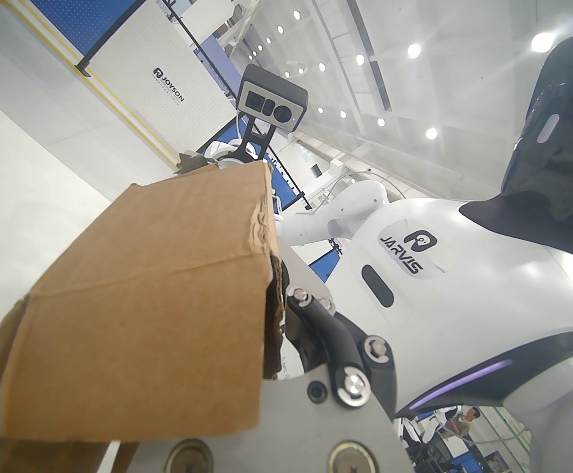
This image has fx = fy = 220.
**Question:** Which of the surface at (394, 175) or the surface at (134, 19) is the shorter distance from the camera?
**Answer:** the surface at (134, 19)

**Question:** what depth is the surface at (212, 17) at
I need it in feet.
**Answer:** It's roughly 13.1ft from the lens.

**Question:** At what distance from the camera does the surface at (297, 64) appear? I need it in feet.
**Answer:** 19.2ft from the camera.

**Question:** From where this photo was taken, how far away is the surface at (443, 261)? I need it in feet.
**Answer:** The depth is 0.8ft.

